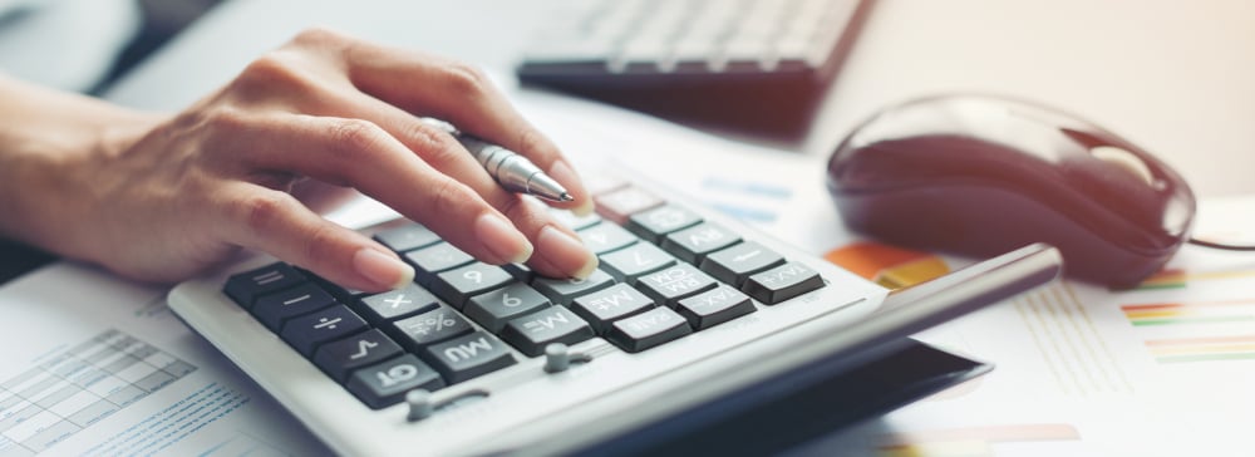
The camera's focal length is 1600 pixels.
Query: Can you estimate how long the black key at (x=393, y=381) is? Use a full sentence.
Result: In real life, the black key at (x=393, y=381) is about 0.020 m long.
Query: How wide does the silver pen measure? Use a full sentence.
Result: From the image, the width of the silver pen is estimated at 0.009 m.
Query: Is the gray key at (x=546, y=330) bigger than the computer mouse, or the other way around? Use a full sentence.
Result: If the gray key at (x=546, y=330) and the computer mouse were placed side by side, the bigger would be the computer mouse.
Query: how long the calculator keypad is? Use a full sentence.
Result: The length of the calculator keypad is about 0.137 m.
